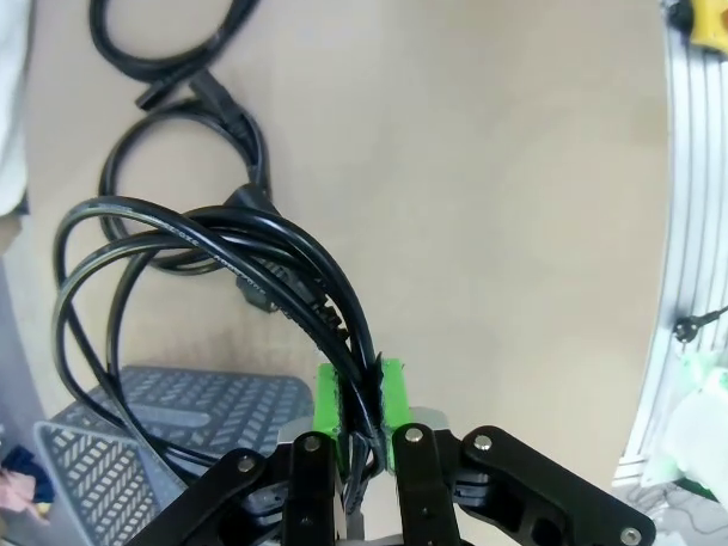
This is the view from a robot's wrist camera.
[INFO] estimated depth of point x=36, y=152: 12.9 inches
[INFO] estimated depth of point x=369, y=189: 12.7 inches
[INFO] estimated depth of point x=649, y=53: 10.7 inches
